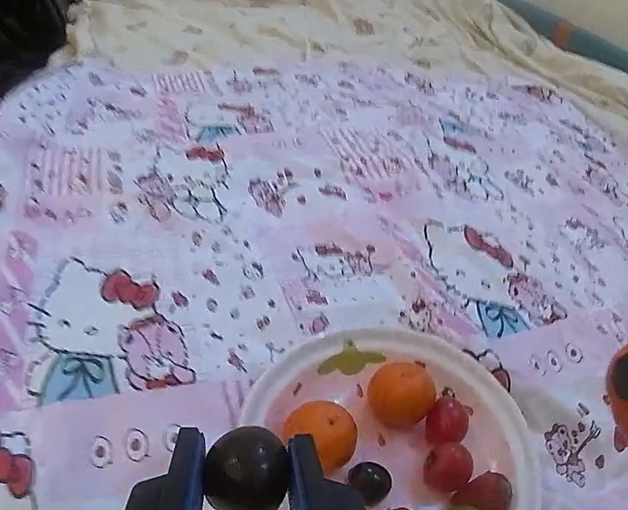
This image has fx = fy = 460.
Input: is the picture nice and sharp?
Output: not really, it's a bit soft and grainy, though you can still make things out.
Input: The spot at pixel (377, 95) closer than 400 mm to the lens?
Output: nope
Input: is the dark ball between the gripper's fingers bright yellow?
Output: no, it's very dark, almost black
Input: Please give distance of the pink cartoon-print bedspread seen at (167, 241) from the dark plum seen at (246, 474).
Output: about 291 mm
Input: How much distance separates the camera from the spot at pixel (135, 506)?
Output: about 77 mm
Input: Compare the white plate seen at (515, 419) with the dark plum seen at (246, 474): which one is closer to the camera?
Output: the dark plum
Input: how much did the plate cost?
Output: can't tell what it cost just from a photo.
